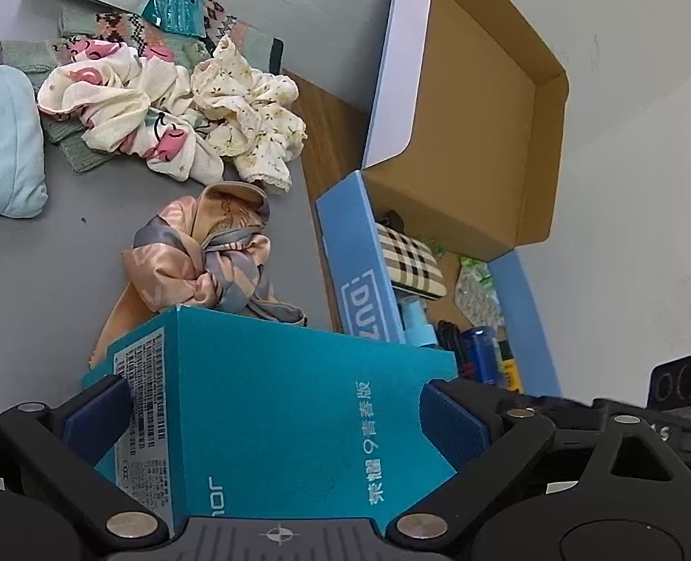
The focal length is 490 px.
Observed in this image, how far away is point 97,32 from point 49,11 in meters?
0.042

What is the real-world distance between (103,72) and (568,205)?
0.780 m

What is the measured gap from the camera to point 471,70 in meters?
0.514

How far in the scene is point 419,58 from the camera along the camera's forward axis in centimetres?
37.7

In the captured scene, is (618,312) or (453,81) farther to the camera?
(618,312)

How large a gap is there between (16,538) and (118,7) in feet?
1.180

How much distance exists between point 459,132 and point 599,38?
0.297 meters

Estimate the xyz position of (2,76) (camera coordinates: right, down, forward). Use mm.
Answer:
(-169, -104, 189)

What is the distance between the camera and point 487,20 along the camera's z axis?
0.509 metres

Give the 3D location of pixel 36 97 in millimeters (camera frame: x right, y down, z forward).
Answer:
(-169, -102, 221)

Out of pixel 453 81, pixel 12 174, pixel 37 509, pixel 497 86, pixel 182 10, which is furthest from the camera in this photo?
pixel 497 86

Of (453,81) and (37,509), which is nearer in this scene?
(37,509)

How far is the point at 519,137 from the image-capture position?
609 millimetres

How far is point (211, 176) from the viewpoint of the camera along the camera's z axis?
293mm

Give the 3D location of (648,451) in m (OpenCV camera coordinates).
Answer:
(0.061, 0.034, 0.081)

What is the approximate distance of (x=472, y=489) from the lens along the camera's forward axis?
0.072 m

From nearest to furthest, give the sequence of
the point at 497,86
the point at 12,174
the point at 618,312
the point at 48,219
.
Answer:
1. the point at 12,174
2. the point at 48,219
3. the point at 497,86
4. the point at 618,312

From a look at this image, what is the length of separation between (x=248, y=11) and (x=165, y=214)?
0.321 metres

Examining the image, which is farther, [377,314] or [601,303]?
[601,303]

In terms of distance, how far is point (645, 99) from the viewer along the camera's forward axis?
2.270 feet

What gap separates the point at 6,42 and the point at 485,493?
1.062 feet

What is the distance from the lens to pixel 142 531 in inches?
2.14

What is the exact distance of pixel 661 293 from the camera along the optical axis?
0.673 meters
